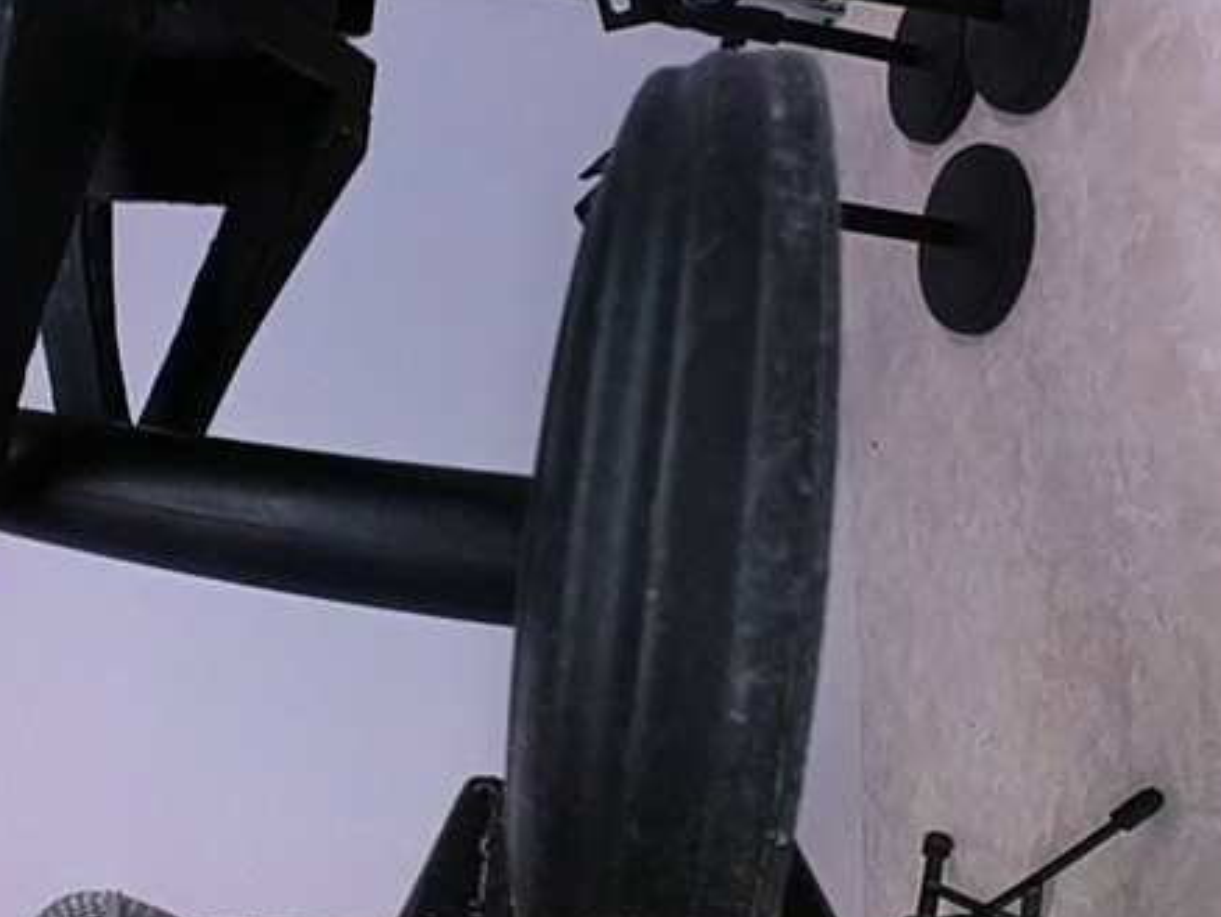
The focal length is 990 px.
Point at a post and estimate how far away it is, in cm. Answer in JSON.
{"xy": [263, 522], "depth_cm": 10.4}
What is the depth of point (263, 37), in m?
0.123
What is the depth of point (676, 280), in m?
0.060
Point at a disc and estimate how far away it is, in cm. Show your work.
Location: (681, 578)
Endpoints: (530, 513), (825, 534)
Span in pixels = sqrt((825 - 530)**2 + (534 - 513)**2) = 296 px
Physical span ~ 1.8 cm
Depth = focal length * physical span / span in pixels = 990 * 1.8 / 296 = 6.0 cm
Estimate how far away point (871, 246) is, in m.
0.711
